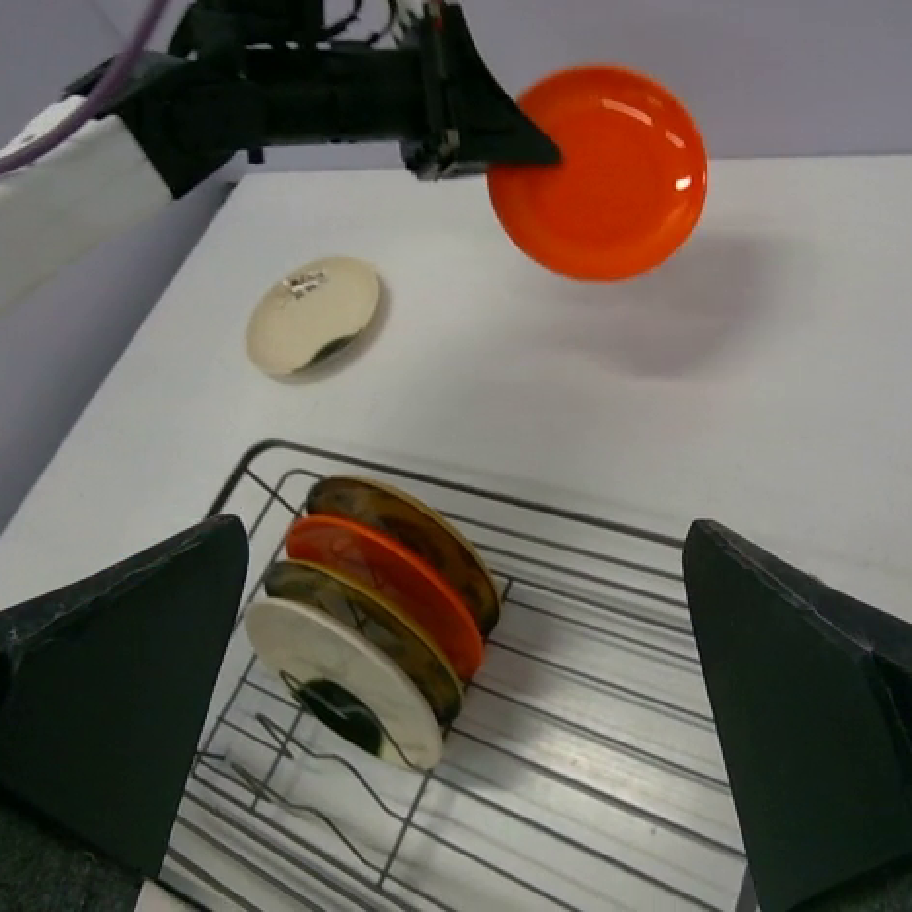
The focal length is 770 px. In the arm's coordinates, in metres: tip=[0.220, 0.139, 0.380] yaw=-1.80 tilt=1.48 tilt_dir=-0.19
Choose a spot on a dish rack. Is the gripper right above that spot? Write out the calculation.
Dish rack: pixel (575, 794)
Spot straight below the gripper: (716, 815)
Error right in the image ≈ -0.080 m
Error up in the image ≈ 0.016 m
Image right, in the arm's axes = (cos(yaw), sin(yaw)) = (cos(-1.80), sin(-1.80)) = (-0.227, -0.974)
Image up, in the arm's axes = (-sin(yaw), cos(yaw)) = (0.974, -0.227)
Move = error right × image right + error up × image up = -0.080 × (-0.227, -0.974) + 0.016 × (0.974, -0.227) = (0.034, 0.074) m
Target = tip + move = (0.220, 0.139) + (0.034, 0.074) = (0.254, 0.213) m
Distance to move = √(0.034² + 0.074²) = 0.081 m
Lined up (within 0.02 m)? 0.081 ≥ 0.02, so no
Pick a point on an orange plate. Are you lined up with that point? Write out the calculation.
Orange plate: pixel (610, 211)
Spot straight below the gripper: (716, 815)
Error right in the image ≈ 0.004 m
Error up in the image ≈ 0.352 m
Image right, in the arm's axes = (cos(yaw), sin(yaw)) = (cos(-1.80), sin(-1.80)) = (-0.227, -0.974)
Image up, in the arm's axes = (-sin(yaw), cos(yaw)) = (0.974, -0.227)
Move = error right × image right + error up × image up = 0.004 × (-0.227, -0.974) + 0.352 × (0.974, -0.227) = (0.342, -0.084) m
Target = tip + move = (0.220, 0.139) + (0.342, -0.084) = (0.562, 0.055) m
Distance to move = √(0.342² + (-0.084)²) = 0.352 m
Lined up (within 0.02 m)? 0.352 ≥ 0.02, so no
